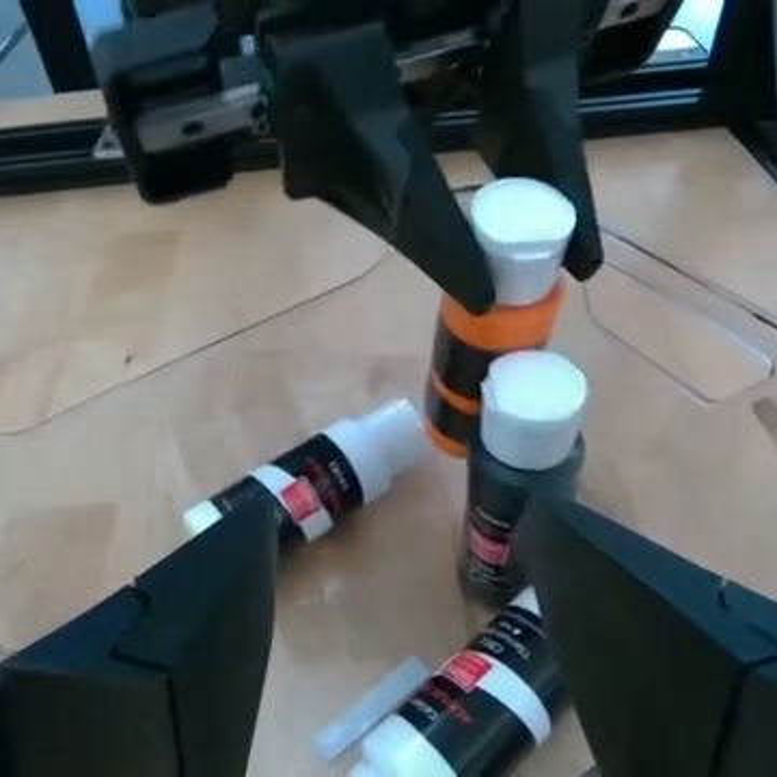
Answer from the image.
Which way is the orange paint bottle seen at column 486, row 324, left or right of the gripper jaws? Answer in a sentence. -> With respect to the fingers, the orange paint bottle seen at column 486, row 324 is located on the right.
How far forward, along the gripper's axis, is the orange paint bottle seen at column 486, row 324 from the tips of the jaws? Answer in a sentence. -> Along where the gripper points, the separation between its tips and the orange paint bottle seen at column 486, row 324 is 8.6 cm.
